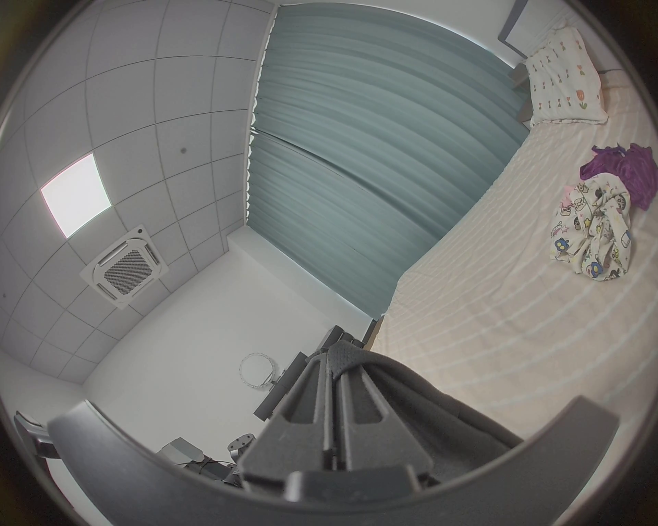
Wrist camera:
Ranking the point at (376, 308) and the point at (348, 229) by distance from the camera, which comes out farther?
the point at (376, 308)

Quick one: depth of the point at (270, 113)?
approximately 1.64 metres

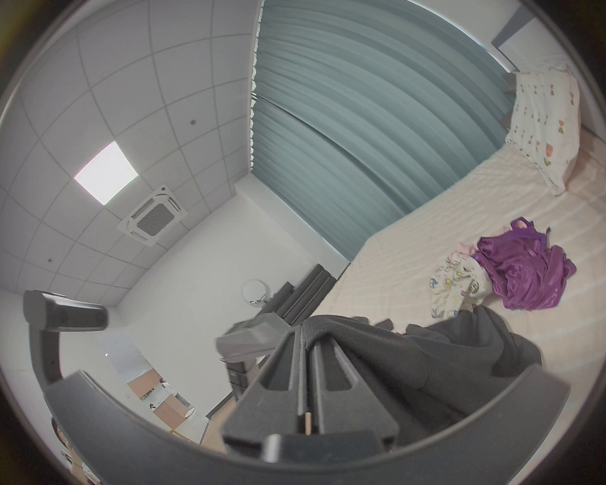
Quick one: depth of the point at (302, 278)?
approximately 3.23 metres

